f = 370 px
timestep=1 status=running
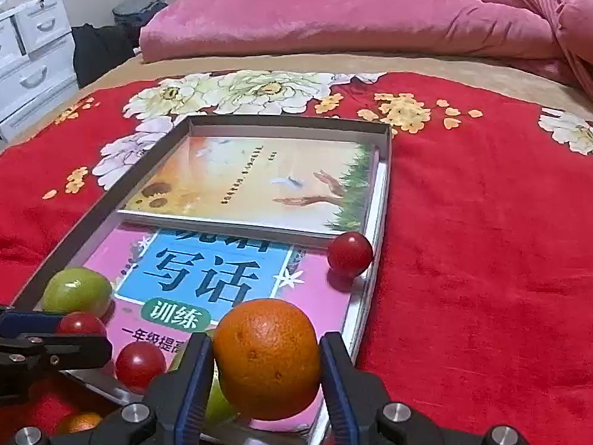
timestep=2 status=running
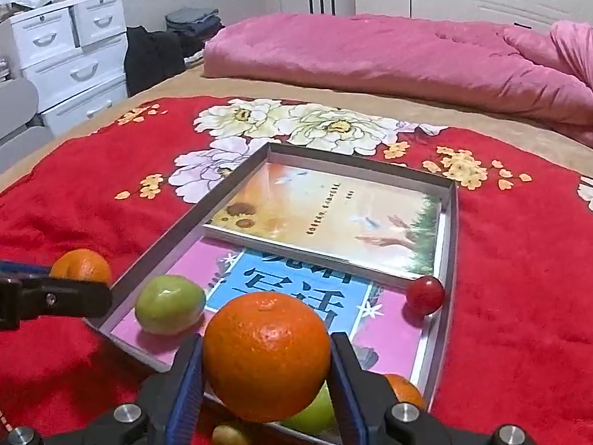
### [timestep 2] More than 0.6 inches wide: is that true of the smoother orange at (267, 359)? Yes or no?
yes

